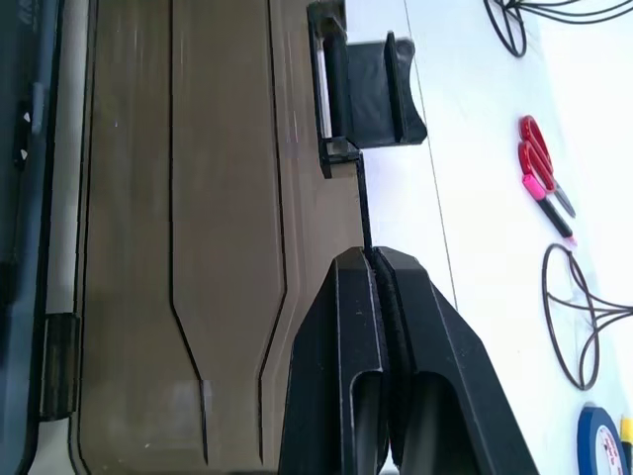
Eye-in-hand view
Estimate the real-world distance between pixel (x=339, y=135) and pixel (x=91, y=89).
about 9.6 centimetres

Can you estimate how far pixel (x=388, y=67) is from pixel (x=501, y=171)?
about 32.0 centimetres

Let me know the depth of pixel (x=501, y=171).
about 38.6 centimetres

